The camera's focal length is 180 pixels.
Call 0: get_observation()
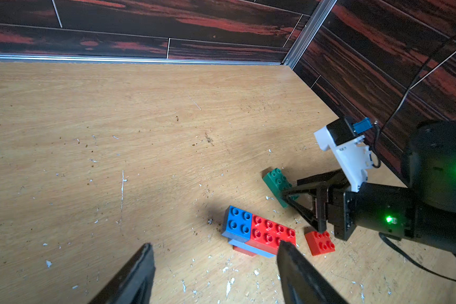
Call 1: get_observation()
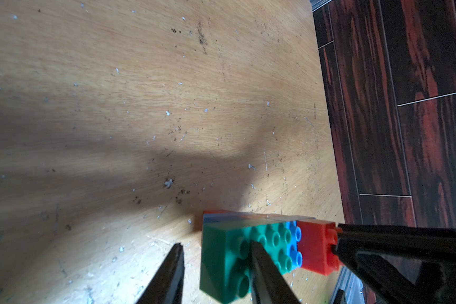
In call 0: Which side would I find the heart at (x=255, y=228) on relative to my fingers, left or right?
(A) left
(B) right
(B)

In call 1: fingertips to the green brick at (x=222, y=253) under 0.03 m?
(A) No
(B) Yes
(B)

